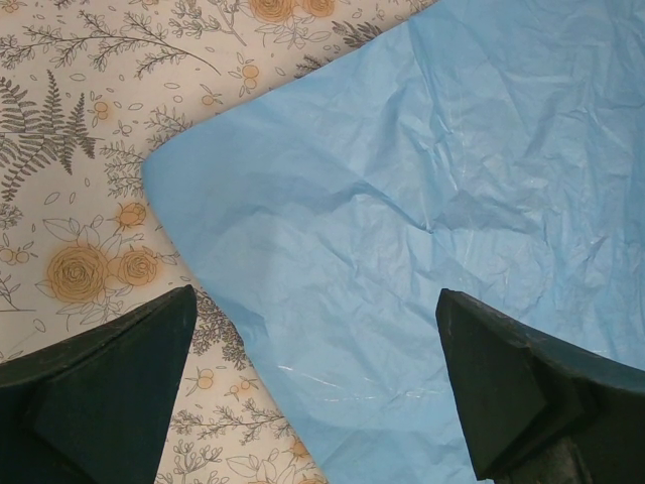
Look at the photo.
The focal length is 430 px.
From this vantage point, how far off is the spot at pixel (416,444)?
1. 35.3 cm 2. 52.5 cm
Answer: 1
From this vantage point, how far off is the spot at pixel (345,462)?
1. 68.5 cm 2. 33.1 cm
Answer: 2
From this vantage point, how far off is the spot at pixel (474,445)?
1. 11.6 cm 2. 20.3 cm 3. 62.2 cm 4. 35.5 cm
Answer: 1
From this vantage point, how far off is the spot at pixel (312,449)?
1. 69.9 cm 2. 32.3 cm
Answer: 2
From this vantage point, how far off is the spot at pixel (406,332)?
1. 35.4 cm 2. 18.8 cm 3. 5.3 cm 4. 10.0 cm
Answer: 1
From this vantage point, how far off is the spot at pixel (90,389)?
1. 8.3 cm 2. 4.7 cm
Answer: 1
